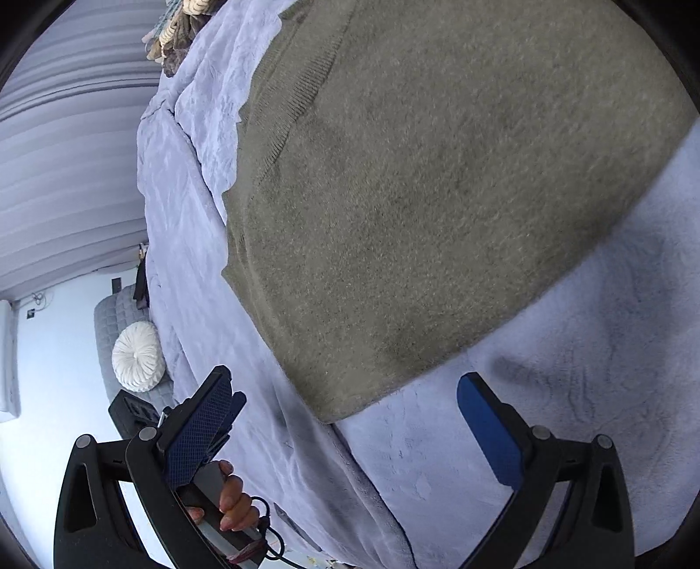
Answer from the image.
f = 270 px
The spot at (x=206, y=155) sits 13.3 in from the camera.
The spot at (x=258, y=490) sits 20.4 in from the camera.
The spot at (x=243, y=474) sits 22.0 in from the camera.
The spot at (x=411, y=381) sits 6.7 in from the camera.
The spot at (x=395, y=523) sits 8.3 in from the camera.
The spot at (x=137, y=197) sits 52.6 in from the camera.
